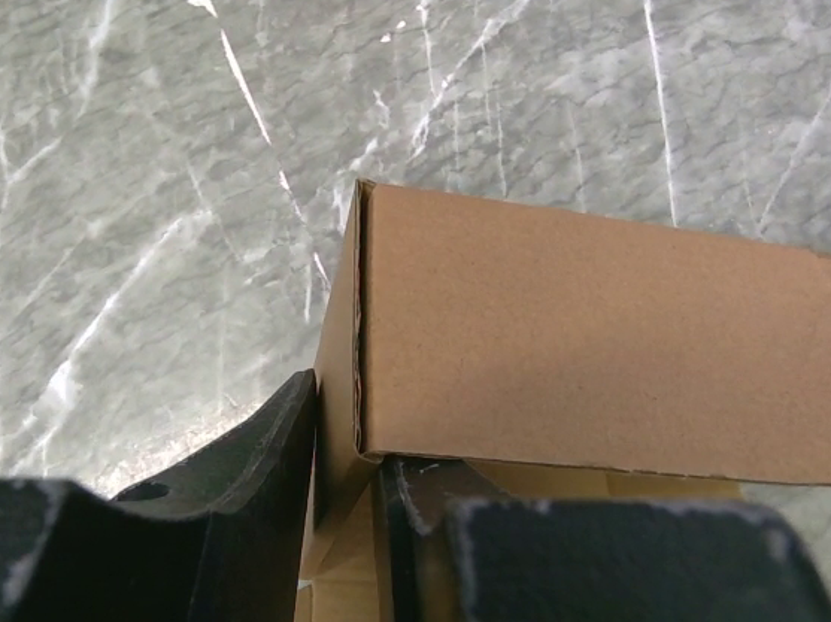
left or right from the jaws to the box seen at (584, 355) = right
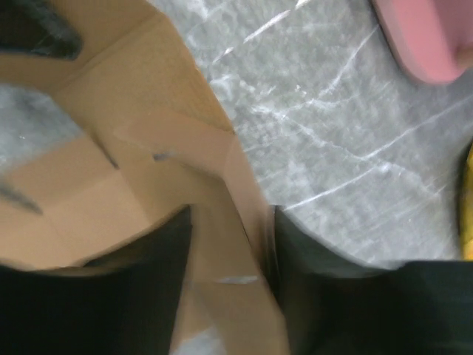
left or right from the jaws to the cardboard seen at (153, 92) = left
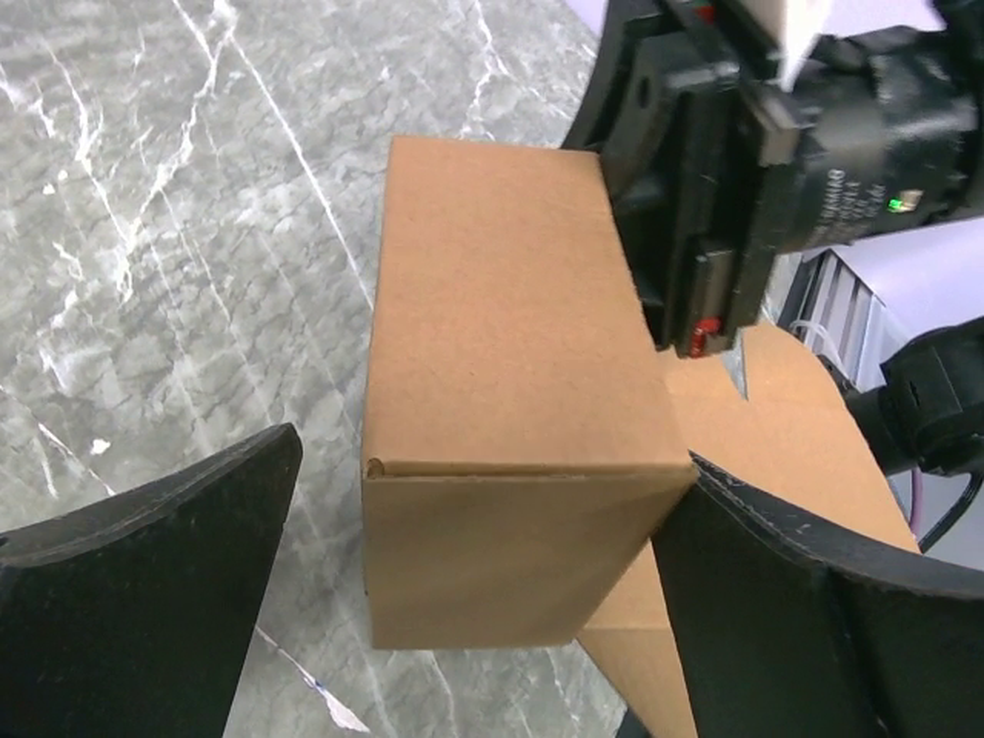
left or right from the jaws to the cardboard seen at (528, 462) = right
